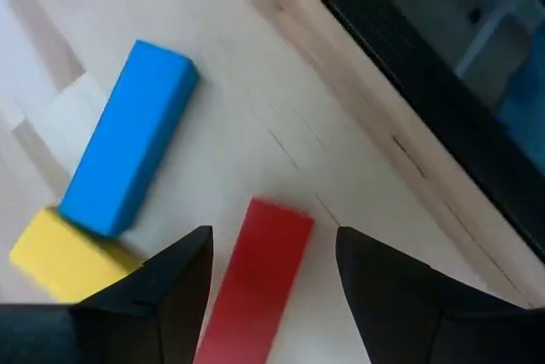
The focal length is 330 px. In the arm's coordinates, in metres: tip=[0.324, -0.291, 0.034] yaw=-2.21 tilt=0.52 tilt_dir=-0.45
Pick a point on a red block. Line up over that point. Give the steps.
Red block: pixel (259, 268)
Spot straight below the gripper: (278, 242)
Gap right in the picture ≈ -0.007 m
Gap up in the picture ≈ -0.009 m
Picture right, in the arm's axes = (cos(yaw), sin(yaw)) = (cos(-2.21), sin(-2.21)) = (-0.597, -0.803)
Picture up, in the arm's axes = (-sin(yaw), cos(yaw)) = (0.803, -0.597)
Move = gap right * picture right + gap up * picture up = -0.007 * (-0.597, -0.803) + (-0.009) * (0.803, -0.597) = (-0.003, 0.011) m
Goal = tip + move = (0.324, -0.291) + (-0.003, 0.011) = (0.321, -0.280) m
Distance to move = sqrt((-0.003)^2 + 0.011^2) = 0.011 m
Lined up already (within 0.02 m)? 0.011 < 0.02, so yes
